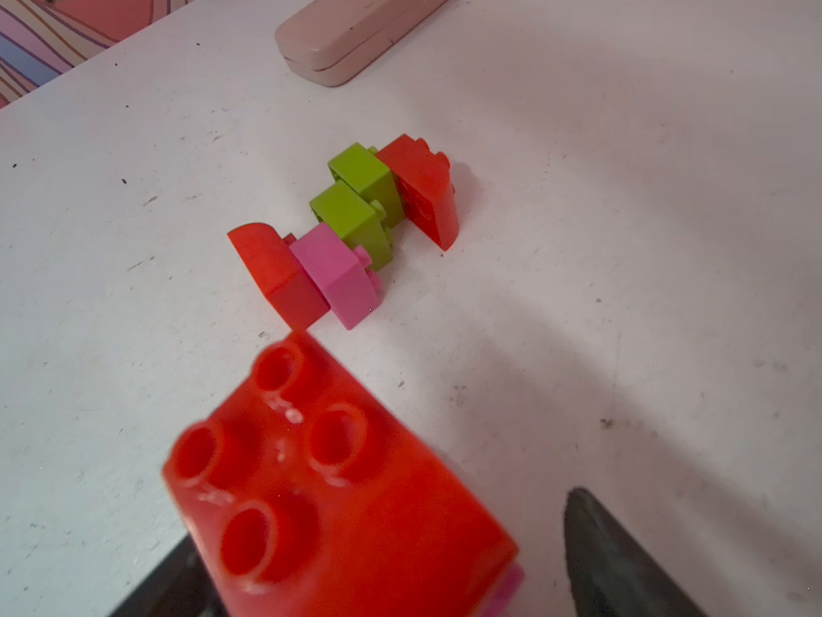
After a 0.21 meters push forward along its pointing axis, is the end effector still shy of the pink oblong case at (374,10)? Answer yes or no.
yes
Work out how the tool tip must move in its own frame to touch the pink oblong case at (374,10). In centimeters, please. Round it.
3 centimeters to the left, 11 centimeters up and 30 centimeters forward
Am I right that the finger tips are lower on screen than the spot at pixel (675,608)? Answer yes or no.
no
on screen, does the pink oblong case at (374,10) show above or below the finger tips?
above
